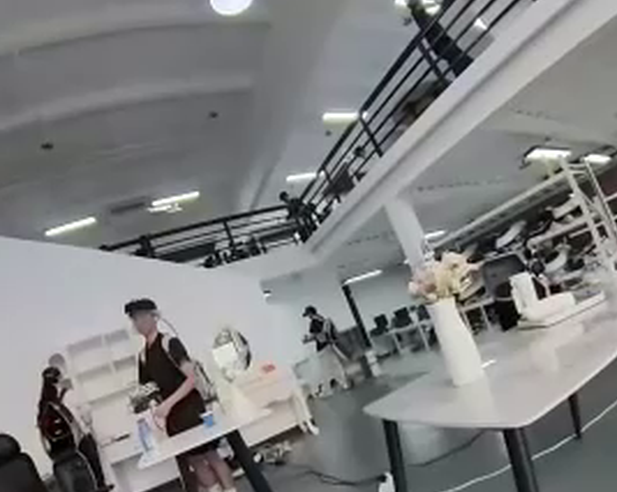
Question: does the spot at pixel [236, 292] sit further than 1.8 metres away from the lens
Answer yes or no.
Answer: yes

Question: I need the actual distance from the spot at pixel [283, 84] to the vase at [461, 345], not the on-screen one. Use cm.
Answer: 687.2 centimetres

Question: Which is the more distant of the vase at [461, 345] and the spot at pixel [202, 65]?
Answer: the spot at pixel [202, 65]

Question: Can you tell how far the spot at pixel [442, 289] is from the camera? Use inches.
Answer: 36.3 inches

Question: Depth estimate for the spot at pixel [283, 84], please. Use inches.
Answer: 267.5 inches

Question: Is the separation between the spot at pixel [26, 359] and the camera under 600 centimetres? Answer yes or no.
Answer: yes

